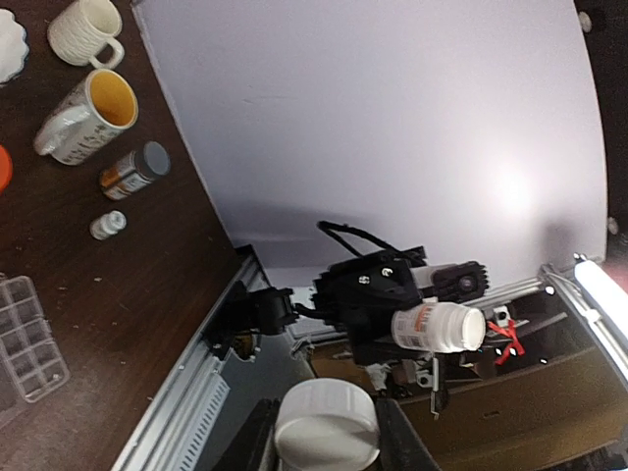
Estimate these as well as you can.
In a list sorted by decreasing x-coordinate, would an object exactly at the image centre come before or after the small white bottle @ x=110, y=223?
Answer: before
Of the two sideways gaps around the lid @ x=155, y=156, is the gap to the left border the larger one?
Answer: no
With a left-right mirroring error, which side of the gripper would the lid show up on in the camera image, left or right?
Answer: right
